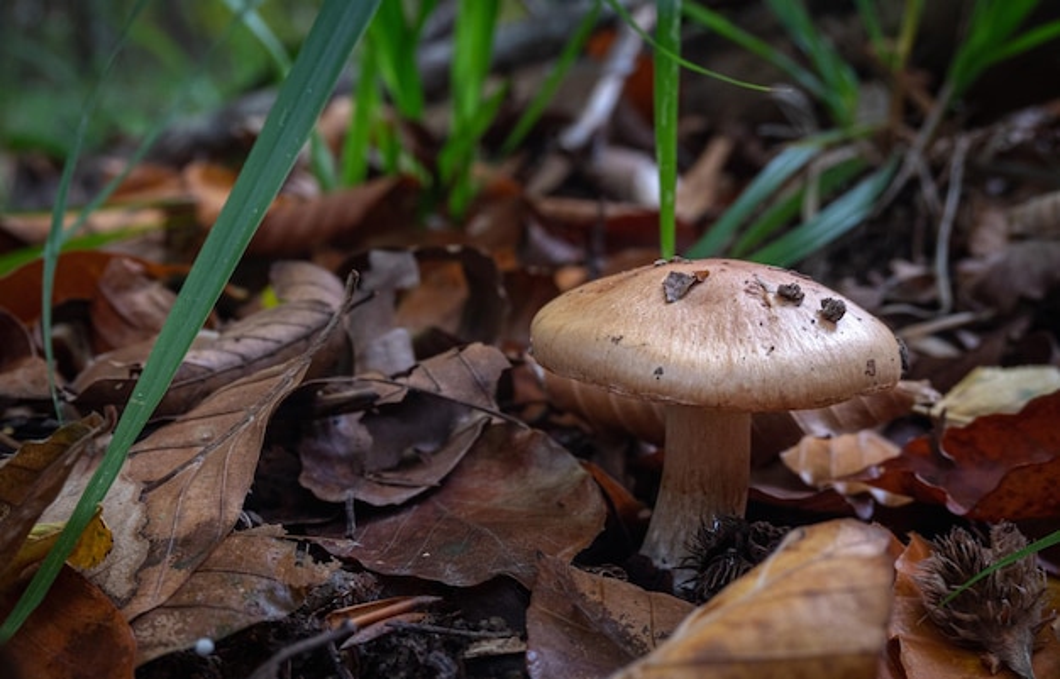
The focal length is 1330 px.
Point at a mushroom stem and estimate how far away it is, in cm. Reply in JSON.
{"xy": [698, 478], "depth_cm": 27.7}
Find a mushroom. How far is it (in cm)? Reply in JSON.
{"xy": [713, 368], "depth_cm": 23.7}
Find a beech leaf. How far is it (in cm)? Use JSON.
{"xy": [488, 515], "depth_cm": 27.1}
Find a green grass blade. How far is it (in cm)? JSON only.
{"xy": [828, 220], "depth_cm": 38.7}
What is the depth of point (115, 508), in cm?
24.5
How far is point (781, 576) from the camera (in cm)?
20.7
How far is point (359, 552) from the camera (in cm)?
25.8
